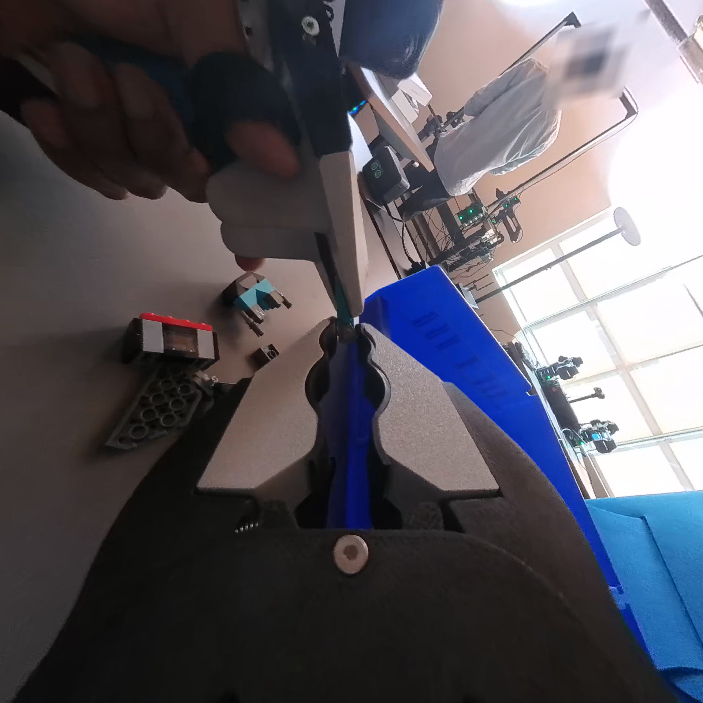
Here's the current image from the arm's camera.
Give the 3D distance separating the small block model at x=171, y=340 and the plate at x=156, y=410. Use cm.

~3.3 centimetres.

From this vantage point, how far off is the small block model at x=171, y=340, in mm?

~141 millimetres.

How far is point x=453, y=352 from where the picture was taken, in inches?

~12.8 inches.

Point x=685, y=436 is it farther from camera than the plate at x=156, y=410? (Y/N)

Y.

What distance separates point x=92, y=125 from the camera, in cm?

~11.1 centimetres.

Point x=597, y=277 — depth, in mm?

~3087 millimetres.

